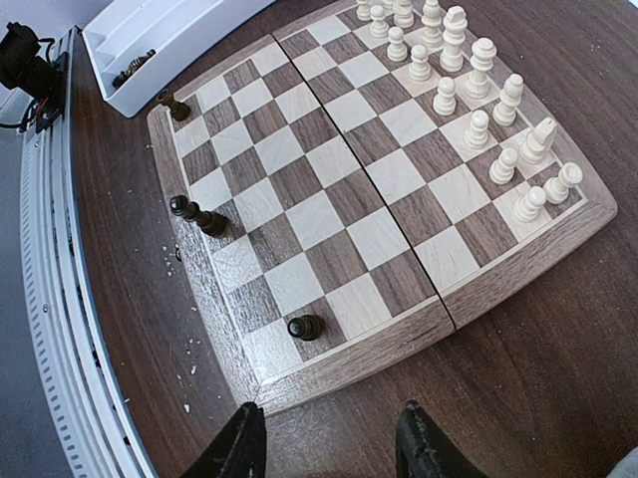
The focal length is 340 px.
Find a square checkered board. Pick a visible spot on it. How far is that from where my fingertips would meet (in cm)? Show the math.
Where the fingertips would meet: pixel (329, 417), depth ≈ 9.2 cm
Square checkered board: pixel (313, 243), depth ≈ 21.0 cm
Forward = object depth - fingertip depth = 21.0 - 9.2 = 11.8 cm
Right of the fingertips ≈ -0.8 cm
Down from the fingertips ≈ -5.0 cm
Distance = sqrt(forward^2 + right^2 + down^2) = sqrt(11.8^2 + (-0.8)^2 + (-5.0)^2) = 12.8 cm
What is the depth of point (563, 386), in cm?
17.0
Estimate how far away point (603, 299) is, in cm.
17.7
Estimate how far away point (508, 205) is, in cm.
18.7
